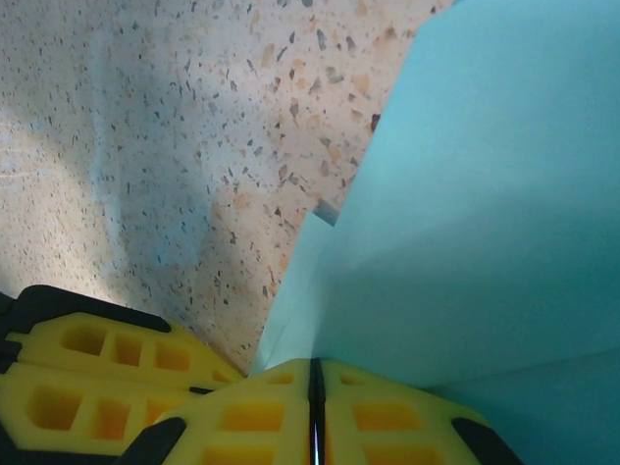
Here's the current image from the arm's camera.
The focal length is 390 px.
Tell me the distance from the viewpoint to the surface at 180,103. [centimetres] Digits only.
10.9
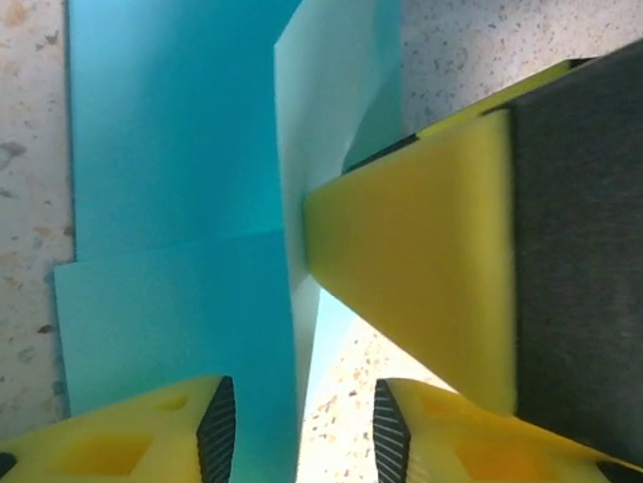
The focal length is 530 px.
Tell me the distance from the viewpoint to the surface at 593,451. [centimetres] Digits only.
6.8
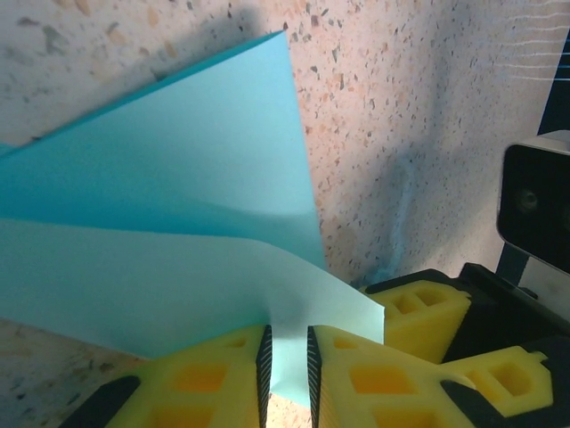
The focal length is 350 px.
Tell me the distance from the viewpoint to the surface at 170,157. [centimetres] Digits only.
6.5
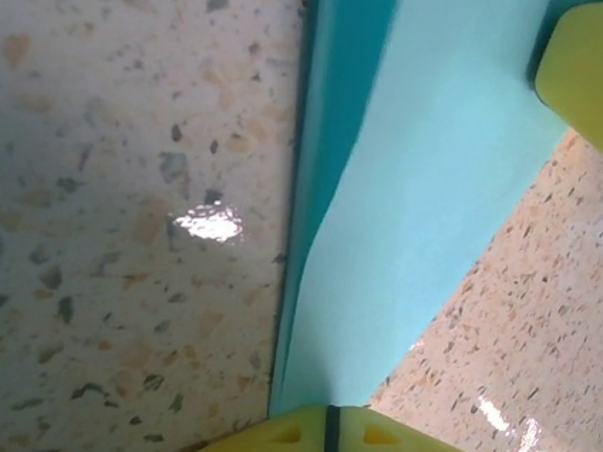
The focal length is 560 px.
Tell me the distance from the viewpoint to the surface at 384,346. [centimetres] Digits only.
9.5
